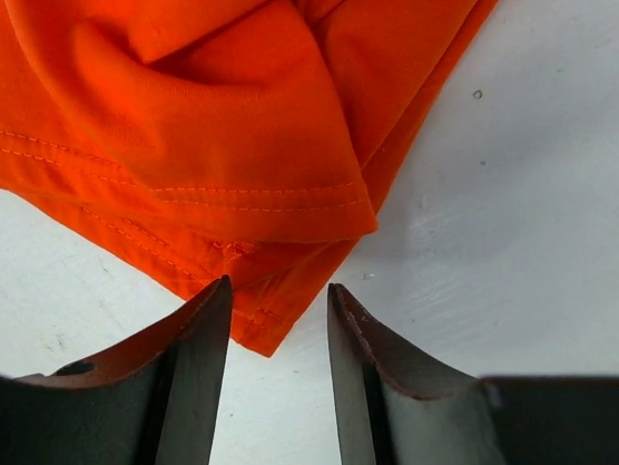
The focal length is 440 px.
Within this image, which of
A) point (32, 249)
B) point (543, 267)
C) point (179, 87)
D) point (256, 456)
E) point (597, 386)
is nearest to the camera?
point (597, 386)

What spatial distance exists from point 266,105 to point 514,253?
105 mm

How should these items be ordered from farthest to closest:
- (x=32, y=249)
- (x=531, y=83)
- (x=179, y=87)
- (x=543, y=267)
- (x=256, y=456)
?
(x=256, y=456), (x=32, y=249), (x=543, y=267), (x=531, y=83), (x=179, y=87)

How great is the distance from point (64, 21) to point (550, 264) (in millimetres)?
181

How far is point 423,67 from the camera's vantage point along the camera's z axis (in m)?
0.127

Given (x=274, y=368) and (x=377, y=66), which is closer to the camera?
(x=377, y=66)

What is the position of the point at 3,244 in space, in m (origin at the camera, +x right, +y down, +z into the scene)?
(-0.134, 0.005, 0.185)

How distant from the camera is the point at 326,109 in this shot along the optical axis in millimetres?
123

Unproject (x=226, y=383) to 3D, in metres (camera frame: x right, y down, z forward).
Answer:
(-0.038, 0.069, 0.199)

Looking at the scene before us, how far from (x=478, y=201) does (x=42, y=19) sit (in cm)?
15.0

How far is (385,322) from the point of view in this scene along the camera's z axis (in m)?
0.178

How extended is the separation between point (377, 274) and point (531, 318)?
62mm

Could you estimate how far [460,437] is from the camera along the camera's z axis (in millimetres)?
39

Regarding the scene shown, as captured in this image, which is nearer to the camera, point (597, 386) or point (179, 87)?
point (597, 386)

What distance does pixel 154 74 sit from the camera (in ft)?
0.402

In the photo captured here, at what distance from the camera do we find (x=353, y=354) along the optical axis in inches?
3.44

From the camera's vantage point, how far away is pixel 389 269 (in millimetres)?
169

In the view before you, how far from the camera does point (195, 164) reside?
0.133 m

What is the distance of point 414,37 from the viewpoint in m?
0.124

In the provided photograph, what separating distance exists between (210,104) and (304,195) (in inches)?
1.50

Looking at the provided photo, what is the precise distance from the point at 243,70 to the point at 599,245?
13.7cm

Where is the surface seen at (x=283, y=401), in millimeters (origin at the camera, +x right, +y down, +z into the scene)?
(-12, 78, 199)

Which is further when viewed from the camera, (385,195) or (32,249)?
(32,249)
